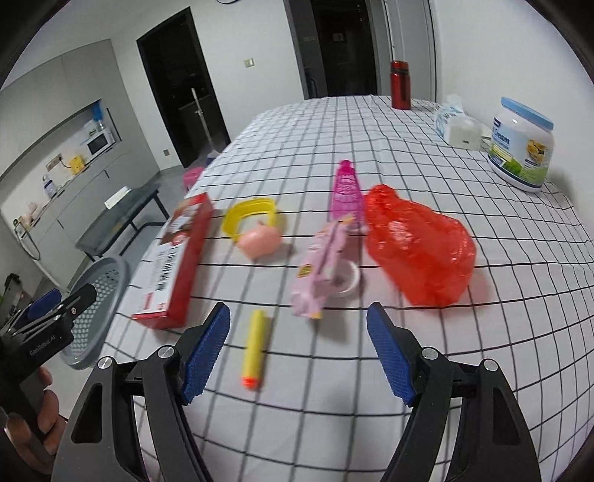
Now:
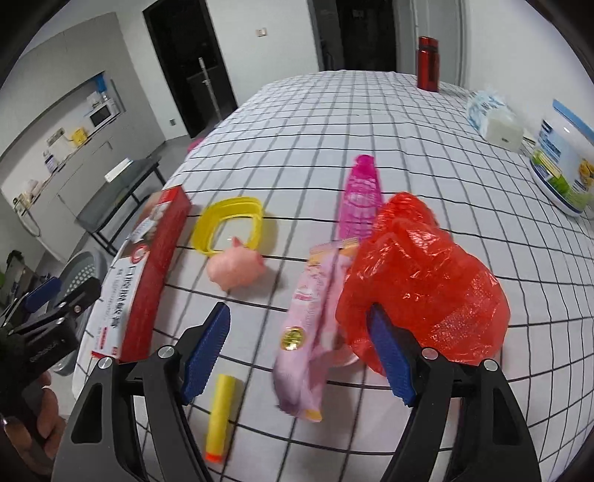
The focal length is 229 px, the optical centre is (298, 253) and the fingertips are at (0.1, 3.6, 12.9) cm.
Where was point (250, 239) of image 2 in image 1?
[268, 224]
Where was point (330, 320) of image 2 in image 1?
[331, 261]
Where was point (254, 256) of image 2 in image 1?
[274, 231]
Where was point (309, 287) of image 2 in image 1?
[316, 243]
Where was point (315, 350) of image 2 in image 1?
[319, 276]
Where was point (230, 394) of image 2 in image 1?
[261, 329]
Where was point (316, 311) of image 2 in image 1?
[320, 254]
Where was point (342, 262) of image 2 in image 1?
[340, 228]
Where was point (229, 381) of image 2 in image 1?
[260, 318]
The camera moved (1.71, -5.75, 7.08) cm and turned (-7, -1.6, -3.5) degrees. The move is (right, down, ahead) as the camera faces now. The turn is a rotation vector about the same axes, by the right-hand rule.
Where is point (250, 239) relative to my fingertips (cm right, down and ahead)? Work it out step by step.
In image 1: (268, 224)
Lens distortion: small
Without the rotation = (268, 224) rotated by (7, 1.6, 3.5) degrees = (277, 193)
Shift in y = 193 − 239 = -46 px
Pixels from centre = 193 − 253 = -60 px
Depth = (focal length × move down − pixels from centre × move ahead) / shift = (229 × (-5.75) − (-60) × 7.08) / (-46) = (-1316.75 − (-424.8)) / (-46) = -891.95 / (-46) = 19.4 cm
Right of the camera = (x − centre x) × depth / focal length = (250 − 298) × 19.4 / 229 = -4.1 cm
Down from the camera = (y − centre y) × depth / focal length = (239 − 253) × 19.4 / 229 = -1.2 cm
Offset = (right, down, depth) − fingertips = (-4.1, -1.2, 19.4) − (0.1, 3.6, 12.9) = (-4.2, -4.8, 6.5) cm
Between the fingers? no
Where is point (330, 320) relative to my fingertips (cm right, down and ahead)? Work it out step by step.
In image 1: (331, 261)
Lens distortion: small
Without the rotation = (331, 261) rotated by (7, 1.6, 3.5) degrees = (338, 235)
Shift in y = 235 − 320 = -85 px
Pixels from centre = 235 − 253 = -18 px
Depth = (focal length × move down − pixels from centre × move ahead) / shift = (229 × (-5.75) − (-18) × 7.08) / (-85) = (-1316.75 − (-127.44)) / (-85) = -1189.31 / (-85) = 14.0 cm
Right of the camera ≈ 2.0 cm
Down from the camera ≈ 4.3 cm
Offset = (right, down, depth) − fingertips = (2.0, 4.3, 14.0) − (0.1, 3.6, 12.9) = (1.9, 0.7, 1.1) cm
Between the fingers? maybe
